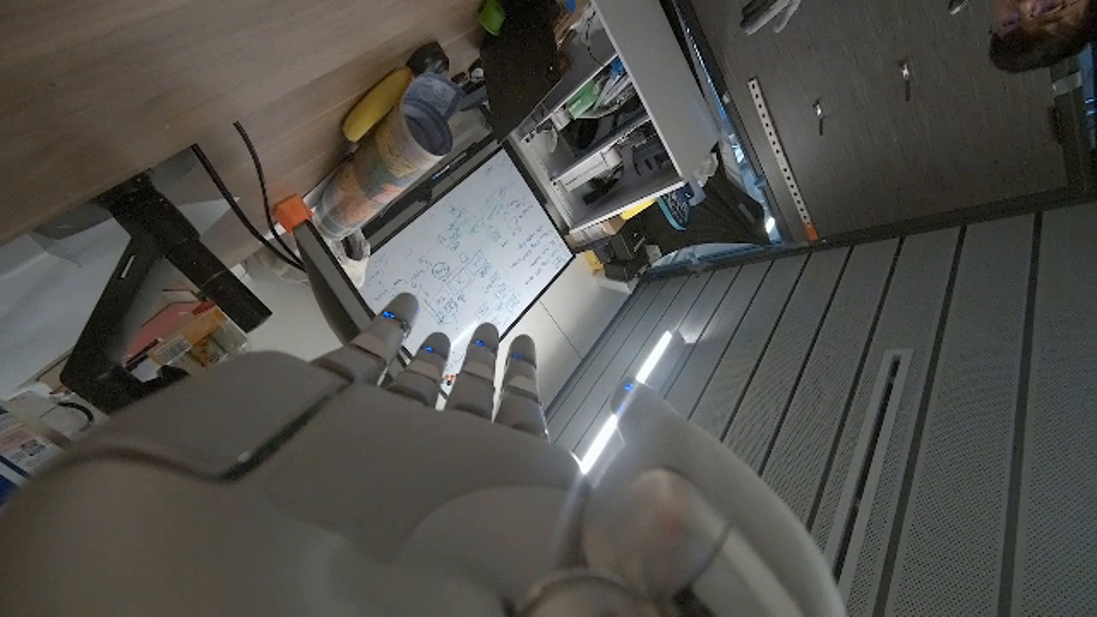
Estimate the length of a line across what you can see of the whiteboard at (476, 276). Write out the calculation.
Real size ≈ 72.4 cm
Opposite edges: (424, 213), (513, 322)
Size in pixels = √((513 - 424)² + (322 - 213)²) = 141 px
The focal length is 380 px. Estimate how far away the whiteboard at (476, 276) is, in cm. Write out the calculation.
Distance = focal length × real size / size in pixels = 380 × 72.4 / 141 = 195.1 cm
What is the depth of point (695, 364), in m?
2.042
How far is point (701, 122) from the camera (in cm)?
187.0
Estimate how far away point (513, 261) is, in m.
2.194
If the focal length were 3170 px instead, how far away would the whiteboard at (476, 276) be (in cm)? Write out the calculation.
Distance = focal length × real size / size in pixels = 3170 × 72.4 / 141 = 1627.7 cm
